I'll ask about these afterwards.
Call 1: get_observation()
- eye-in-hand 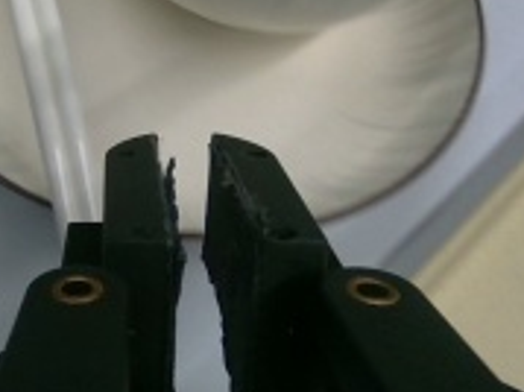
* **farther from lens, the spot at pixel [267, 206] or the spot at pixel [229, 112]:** the spot at pixel [229, 112]
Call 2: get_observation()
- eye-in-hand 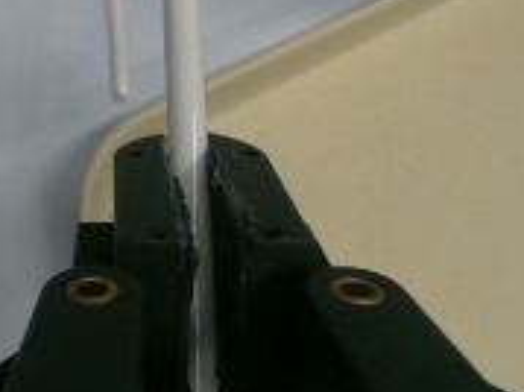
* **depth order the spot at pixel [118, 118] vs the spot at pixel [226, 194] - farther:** the spot at pixel [118, 118]
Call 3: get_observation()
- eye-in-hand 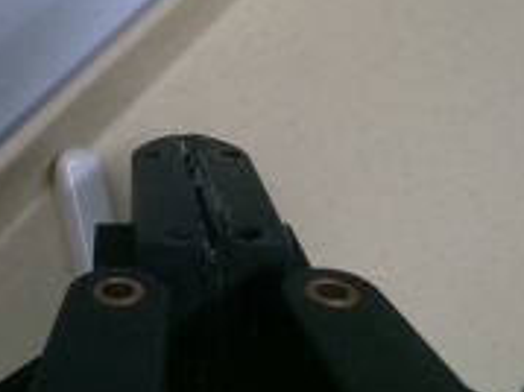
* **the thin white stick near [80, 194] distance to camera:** 109mm
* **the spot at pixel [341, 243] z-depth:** 127mm
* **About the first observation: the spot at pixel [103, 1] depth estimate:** 204mm
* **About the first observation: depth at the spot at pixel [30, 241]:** 173mm
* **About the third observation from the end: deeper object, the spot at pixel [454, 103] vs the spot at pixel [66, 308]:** the spot at pixel [454, 103]
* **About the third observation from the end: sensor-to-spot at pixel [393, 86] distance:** 210mm
